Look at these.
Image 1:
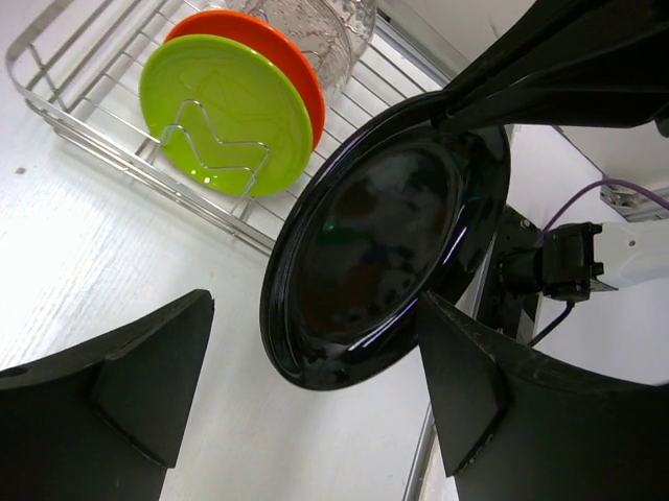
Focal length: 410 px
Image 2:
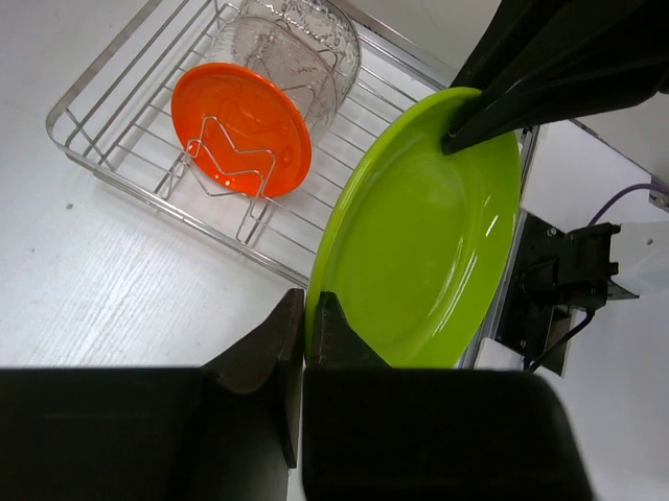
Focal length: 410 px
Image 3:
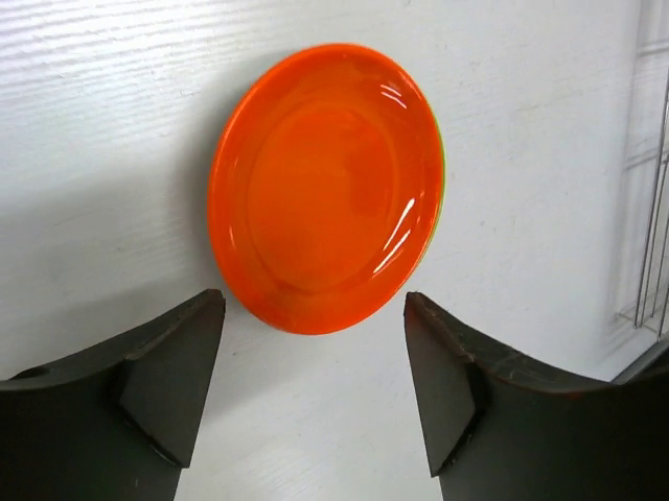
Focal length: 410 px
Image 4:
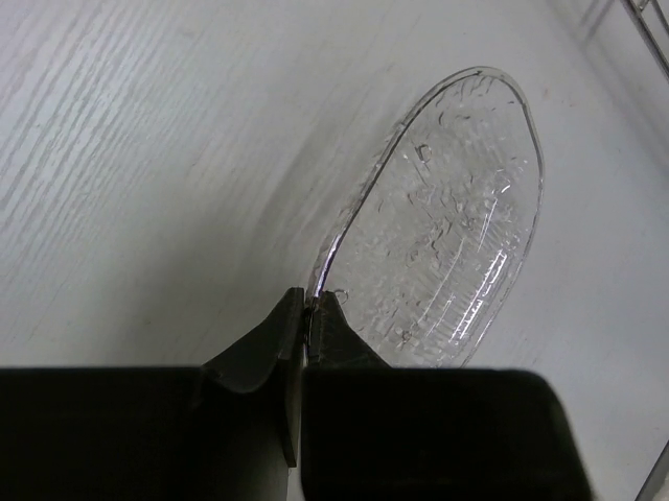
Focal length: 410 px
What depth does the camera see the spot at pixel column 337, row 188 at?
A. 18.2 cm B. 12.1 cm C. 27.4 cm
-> A
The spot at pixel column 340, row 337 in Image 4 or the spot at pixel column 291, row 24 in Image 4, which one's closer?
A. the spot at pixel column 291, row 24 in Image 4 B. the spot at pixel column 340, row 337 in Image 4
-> B
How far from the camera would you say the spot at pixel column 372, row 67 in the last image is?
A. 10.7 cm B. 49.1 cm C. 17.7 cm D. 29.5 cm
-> C
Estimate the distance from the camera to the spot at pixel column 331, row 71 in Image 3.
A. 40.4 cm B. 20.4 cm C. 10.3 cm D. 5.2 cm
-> B
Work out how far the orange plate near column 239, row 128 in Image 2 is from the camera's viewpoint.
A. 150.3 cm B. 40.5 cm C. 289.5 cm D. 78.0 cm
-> B
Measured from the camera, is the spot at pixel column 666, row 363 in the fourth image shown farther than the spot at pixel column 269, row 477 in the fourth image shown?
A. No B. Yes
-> B
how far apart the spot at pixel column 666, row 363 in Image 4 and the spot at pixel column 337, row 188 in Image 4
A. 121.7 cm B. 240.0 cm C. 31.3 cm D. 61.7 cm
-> C
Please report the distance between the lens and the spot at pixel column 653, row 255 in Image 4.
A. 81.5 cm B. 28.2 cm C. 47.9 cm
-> B
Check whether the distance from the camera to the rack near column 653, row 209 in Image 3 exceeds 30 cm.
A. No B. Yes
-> B
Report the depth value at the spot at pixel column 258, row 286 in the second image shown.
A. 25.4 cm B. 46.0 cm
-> B
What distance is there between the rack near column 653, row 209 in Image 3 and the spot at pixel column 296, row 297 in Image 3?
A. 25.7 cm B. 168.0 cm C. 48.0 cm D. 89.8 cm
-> C
